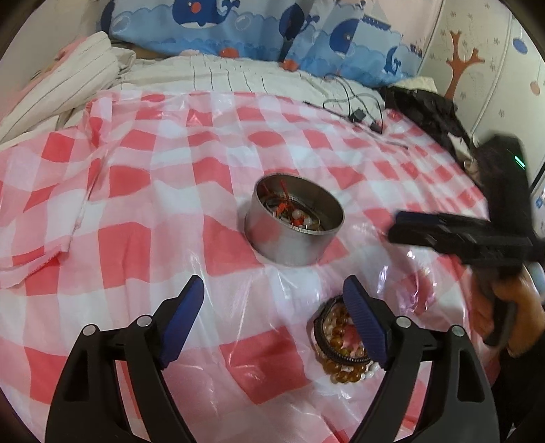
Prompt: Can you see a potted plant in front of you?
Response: No

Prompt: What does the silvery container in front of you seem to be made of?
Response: Metal

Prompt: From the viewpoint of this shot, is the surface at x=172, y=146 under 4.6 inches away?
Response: No.

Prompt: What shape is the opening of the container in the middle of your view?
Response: Round

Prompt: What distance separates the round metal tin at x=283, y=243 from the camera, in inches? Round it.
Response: 7 inches.

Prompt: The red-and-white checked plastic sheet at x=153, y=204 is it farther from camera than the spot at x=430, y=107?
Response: No.

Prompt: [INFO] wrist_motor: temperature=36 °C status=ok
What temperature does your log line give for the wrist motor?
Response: 36 °C

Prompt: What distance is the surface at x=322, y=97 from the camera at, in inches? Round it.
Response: 25 inches.

